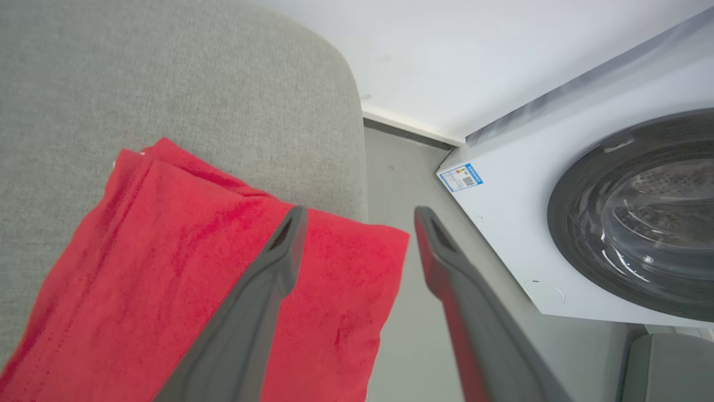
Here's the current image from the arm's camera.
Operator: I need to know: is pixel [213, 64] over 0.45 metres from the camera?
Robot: No.
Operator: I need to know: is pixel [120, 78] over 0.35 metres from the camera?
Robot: No.
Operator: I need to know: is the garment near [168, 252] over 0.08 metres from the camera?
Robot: Yes.
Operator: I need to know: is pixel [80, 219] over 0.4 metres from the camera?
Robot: No.
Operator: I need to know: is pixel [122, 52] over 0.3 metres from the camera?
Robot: No.
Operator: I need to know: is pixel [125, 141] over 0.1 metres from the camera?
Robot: Yes.
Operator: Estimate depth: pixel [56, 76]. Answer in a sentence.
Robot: The camera sees pixel [56, 76] at a depth of 0.170 metres.
